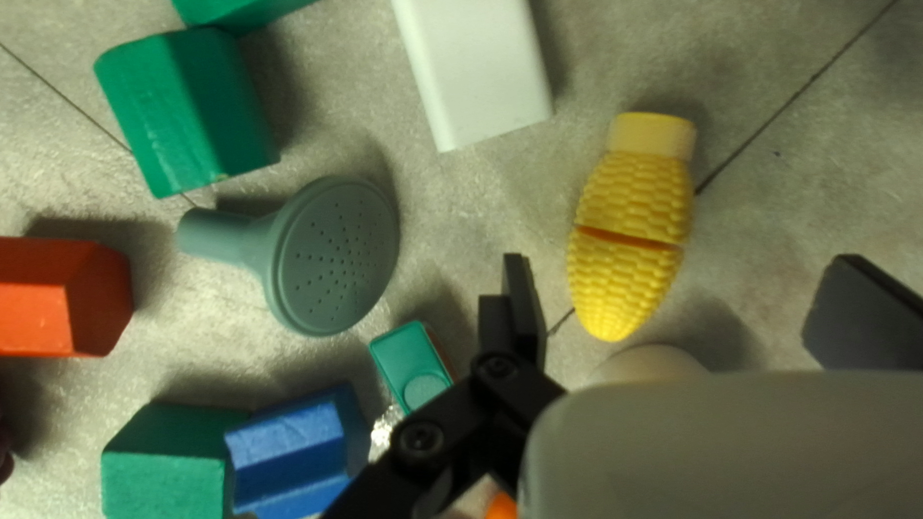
(1) which way would the ribbed yellow corn seen at (630, 227) have to go, left or right, to be in the middle of the frame horizontally? Format: JSON
Solution: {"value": "left"}
(2) Find the smooth white block seen at (475, 67) in the image. Is the ribbed yellow corn seen at (630, 227) to the right or left of it? Format: JSON
Solution: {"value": "right"}
(3) Looking at this image, is the ribbed yellow corn seen at (630, 227) too wide for a gripper whose fingers open to 2 centimeters? Format: JSON
Solution: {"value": true}
(4) Is the smooth white block seen at (475, 67) to the left or right of the red block seen at (62, 299) in the image? Format: JSON
Solution: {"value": "right"}
(5) Which way must the red block seen at (62, 299) move to reach the blue block seen at (299, 452), left or right? Format: JSON
Solution: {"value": "right"}
